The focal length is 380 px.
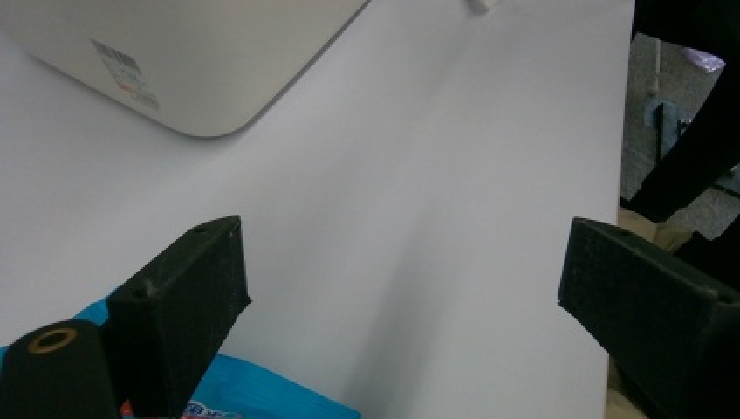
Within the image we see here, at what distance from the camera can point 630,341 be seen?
0.073 metres

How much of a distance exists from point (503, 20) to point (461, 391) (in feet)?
0.963

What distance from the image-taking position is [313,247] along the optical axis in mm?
200

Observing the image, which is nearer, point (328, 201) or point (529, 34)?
point (328, 201)

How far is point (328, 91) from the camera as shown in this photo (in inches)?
9.98

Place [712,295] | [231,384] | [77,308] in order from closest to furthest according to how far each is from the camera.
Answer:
[712,295], [231,384], [77,308]

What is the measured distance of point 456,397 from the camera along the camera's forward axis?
17.4 cm

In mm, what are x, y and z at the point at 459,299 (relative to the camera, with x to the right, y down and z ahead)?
(48, 47, 196)

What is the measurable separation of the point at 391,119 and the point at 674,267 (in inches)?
7.82

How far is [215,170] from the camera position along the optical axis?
214 mm

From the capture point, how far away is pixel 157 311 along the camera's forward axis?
6.2 cm

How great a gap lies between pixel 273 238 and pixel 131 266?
68 mm

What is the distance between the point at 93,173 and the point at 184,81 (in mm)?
84

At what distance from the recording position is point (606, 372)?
0.192 m

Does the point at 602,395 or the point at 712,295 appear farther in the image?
the point at 602,395

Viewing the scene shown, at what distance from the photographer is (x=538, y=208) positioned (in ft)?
0.758

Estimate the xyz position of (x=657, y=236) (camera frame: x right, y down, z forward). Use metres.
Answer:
(0.287, 0.028, 0.372)
